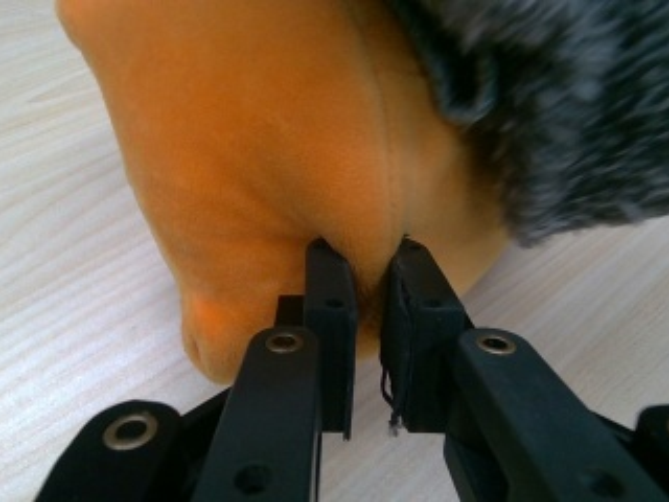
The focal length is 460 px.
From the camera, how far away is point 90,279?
0.555 ft

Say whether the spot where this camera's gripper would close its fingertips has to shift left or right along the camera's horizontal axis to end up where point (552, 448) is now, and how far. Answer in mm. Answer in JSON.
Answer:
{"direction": "right", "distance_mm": 18}

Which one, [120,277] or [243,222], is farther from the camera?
[120,277]

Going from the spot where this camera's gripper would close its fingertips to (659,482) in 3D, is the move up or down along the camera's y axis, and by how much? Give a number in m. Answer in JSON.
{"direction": "down", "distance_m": 0.020}

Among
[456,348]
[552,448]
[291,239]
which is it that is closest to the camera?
[552,448]

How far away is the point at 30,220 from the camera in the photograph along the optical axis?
18.1cm

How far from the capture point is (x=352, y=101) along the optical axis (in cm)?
10.0

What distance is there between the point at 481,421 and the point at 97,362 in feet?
0.447

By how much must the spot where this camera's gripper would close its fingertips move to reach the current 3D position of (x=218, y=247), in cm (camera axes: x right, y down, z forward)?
(-3.8, -0.8, 0.6)

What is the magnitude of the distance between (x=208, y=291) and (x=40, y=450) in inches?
3.26

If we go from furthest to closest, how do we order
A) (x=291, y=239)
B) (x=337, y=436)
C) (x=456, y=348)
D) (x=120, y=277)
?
(x=120, y=277) > (x=337, y=436) > (x=291, y=239) > (x=456, y=348)

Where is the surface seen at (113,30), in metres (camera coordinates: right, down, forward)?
(-0.051, -0.051, 0.103)

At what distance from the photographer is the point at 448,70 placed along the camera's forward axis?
10.2 cm

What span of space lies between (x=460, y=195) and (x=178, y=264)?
0.074 m

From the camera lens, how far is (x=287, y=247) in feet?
0.337

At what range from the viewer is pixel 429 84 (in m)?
0.107

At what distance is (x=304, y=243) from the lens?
10.3cm

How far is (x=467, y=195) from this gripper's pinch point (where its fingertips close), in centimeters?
3.5

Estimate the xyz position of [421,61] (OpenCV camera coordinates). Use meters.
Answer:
(0.020, -0.043, 0.104)

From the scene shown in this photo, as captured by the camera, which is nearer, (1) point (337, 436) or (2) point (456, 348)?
(2) point (456, 348)

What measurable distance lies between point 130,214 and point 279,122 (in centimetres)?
11.2

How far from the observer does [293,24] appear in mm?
97

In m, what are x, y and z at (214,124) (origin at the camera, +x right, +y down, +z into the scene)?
(-0.028, -0.030, 0.106)

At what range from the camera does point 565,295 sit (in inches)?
7.22

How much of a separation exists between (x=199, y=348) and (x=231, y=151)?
0.052 metres

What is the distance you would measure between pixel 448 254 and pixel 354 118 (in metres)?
0.055

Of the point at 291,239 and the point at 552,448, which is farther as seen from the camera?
the point at 291,239
